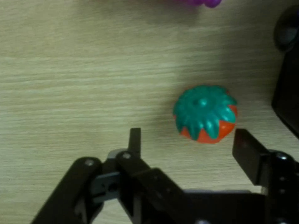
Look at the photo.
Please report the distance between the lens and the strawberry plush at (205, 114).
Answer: The depth is 165 millimetres.
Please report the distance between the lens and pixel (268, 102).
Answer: The depth is 189 millimetres.
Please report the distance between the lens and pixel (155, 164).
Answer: The depth is 231 millimetres.
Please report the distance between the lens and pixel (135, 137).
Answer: The depth is 144 millimetres.
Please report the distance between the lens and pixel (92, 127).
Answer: The depth is 220 millimetres.
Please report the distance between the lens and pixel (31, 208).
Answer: The depth is 282 millimetres.
